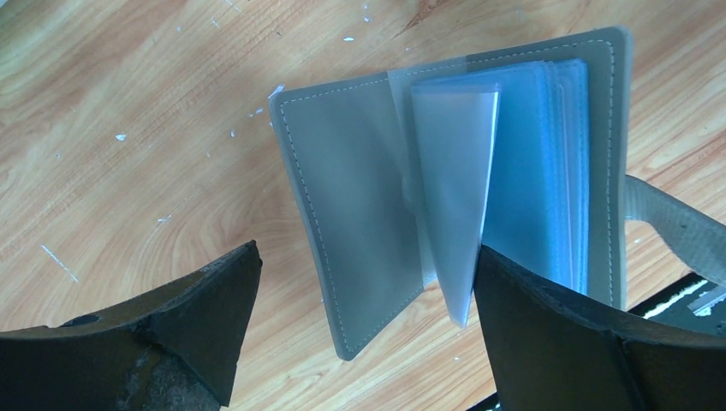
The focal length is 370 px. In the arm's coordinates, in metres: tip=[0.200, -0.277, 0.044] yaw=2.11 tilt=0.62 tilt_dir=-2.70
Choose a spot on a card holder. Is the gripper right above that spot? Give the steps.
Card holder: at (343, 122)
Where the gripper would land: (366, 252)
Gap right in the picture ~ -0.009 m
Gap up in the picture ~ 0.052 m
Picture right, in the arm's axes = (cos(yaw), sin(yaw)) = (cos(2.11), sin(2.11)) = (-0.513, 0.858)
Picture up, in the arm's axes = (-sin(yaw), cos(yaw)) = (-0.858, -0.513)
Move = gap right * picture right + gap up * picture up = -0.009 * (-0.513, 0.858) + 0.052 * (-0.858, -0.513) = (-0.040, -0.034) m
Goal = tip + move = (0.200, -0.277) + (-0.040, -0.034) = (0.160, -0.311) m
Distance to move = sqrt((-0.040)**2 + (-0.034)**2) = 0.052 m
Lined up (within 0.02 m)? 0.052 >= 0.02, so no
